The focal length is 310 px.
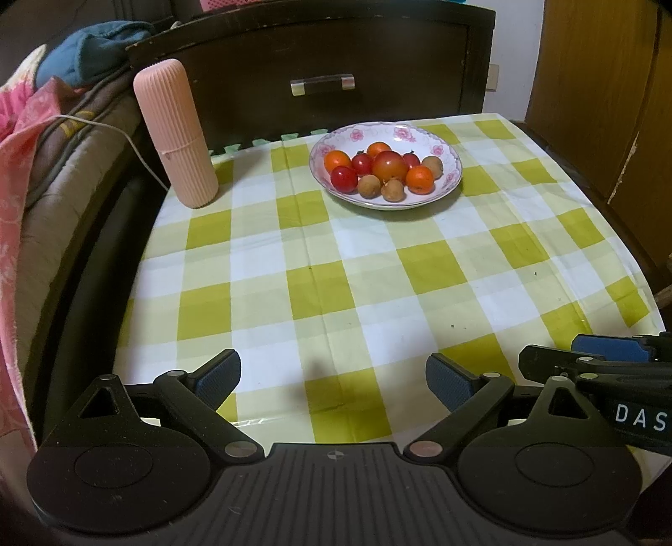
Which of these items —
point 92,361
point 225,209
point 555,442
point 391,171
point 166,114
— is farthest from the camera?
point 225,209

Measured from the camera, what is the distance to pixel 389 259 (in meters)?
0.30

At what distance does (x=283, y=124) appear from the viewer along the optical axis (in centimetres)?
43.1

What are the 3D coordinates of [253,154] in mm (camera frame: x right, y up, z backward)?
(-119, 189, -420)

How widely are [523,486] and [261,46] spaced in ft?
1.56

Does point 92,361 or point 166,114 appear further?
point 166,114

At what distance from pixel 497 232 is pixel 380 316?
0.17 m

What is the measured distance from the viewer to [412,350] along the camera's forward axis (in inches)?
9.64

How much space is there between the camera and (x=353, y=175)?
32.7cm

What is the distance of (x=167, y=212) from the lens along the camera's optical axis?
36.3 centimetres

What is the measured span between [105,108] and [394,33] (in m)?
0.41

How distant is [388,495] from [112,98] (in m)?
0.49

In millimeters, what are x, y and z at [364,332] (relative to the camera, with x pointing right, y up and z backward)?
(25, -39, -257)

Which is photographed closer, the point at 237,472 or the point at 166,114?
the point at 237,472

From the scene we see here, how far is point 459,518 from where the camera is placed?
1.56 inches

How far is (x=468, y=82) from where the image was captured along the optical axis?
1.292 ft

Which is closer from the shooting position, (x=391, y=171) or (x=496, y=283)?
(x=496, y=283)

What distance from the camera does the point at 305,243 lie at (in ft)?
1.04

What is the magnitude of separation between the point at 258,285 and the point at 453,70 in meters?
0.43

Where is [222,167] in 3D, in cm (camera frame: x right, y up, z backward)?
(-16.2, 16.8, -41.0)

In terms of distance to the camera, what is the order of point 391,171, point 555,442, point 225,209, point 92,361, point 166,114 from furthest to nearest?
point 225,209, point 391,171, point 166,114, point 92,361, point 555,442

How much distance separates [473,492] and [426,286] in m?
0.24

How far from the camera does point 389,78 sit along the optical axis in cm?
38.8
